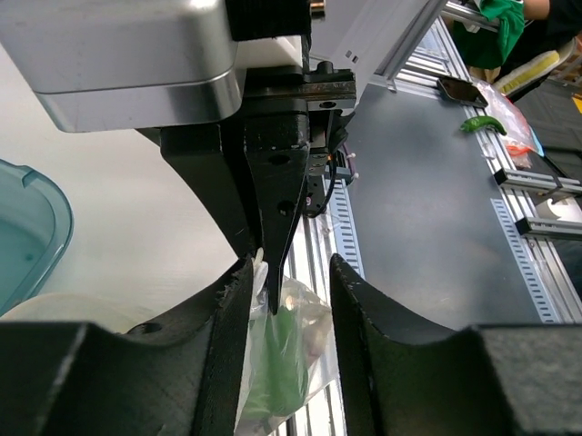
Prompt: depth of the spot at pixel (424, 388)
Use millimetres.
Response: 51 millimetres.

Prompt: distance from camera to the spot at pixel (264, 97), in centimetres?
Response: 11.2 centimetres.

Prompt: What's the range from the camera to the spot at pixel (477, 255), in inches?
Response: 24.6 inches.

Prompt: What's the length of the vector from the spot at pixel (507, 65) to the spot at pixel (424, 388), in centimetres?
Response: 178.2 centimetres.

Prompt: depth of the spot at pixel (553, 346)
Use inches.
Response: 1.3 inches.

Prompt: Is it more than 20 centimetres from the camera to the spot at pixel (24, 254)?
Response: Yep.

